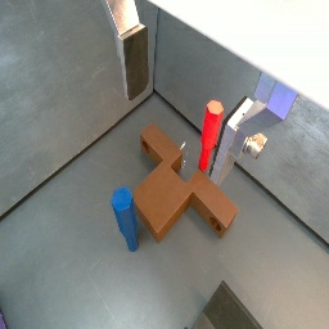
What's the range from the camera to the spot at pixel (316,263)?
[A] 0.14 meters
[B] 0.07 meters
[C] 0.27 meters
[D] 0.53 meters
C
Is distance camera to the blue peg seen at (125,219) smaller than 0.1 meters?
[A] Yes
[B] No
B
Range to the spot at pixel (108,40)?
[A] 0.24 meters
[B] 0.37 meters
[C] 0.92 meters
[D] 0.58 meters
B
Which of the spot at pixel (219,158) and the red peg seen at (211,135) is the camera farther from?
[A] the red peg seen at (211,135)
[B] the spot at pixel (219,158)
A
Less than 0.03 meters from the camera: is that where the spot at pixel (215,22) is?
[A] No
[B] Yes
A
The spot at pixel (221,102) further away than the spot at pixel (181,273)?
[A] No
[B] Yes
B
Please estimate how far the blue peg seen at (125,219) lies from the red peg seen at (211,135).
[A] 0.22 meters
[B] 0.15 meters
B
